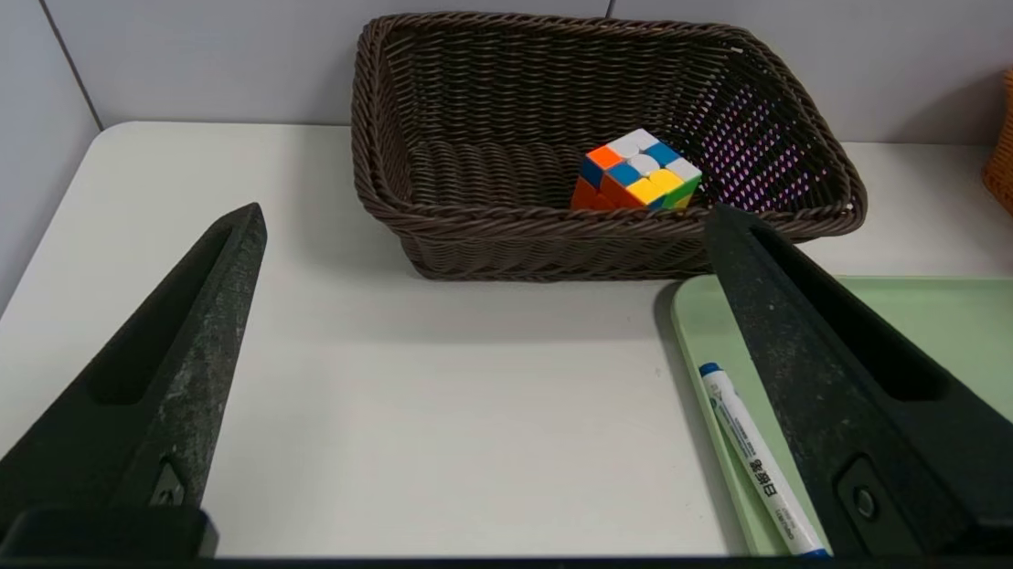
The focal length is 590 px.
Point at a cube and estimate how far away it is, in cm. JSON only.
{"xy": [638, 174], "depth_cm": 37.9}
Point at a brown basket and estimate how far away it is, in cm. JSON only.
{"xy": [495, 92], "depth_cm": 45.6}
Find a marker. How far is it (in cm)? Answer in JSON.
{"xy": [772, 488], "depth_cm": 30.8}
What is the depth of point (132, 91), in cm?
47.5
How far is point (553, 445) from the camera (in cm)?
33.1
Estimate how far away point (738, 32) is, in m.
0.43
